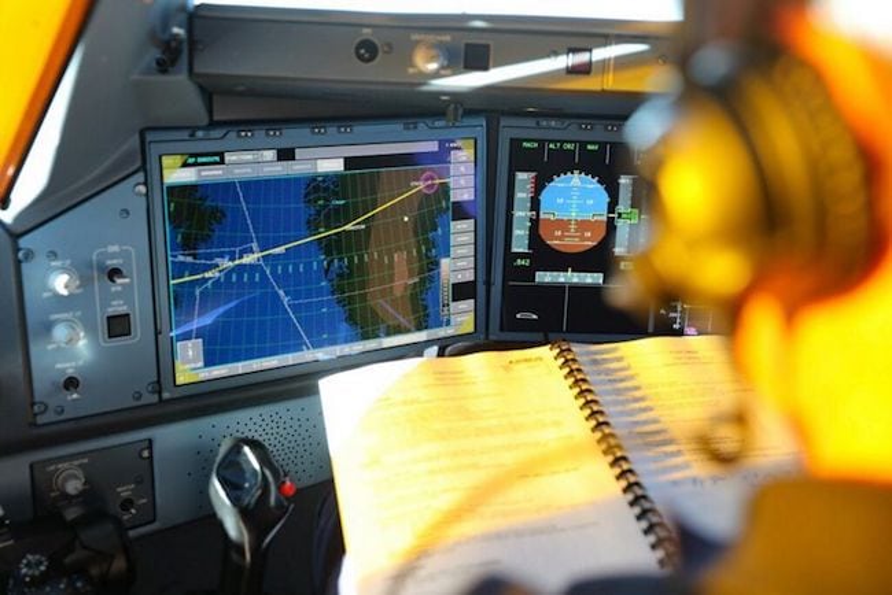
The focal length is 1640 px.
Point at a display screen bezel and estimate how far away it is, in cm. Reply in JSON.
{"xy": [299, 141], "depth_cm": 139.1}
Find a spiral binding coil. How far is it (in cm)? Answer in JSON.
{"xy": [618, 459], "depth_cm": 116.4}
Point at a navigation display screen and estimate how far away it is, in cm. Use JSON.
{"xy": [319, 243], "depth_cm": 141.6}
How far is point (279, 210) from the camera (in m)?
1.40
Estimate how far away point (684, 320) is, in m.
1.52
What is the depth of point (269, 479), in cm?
125.1
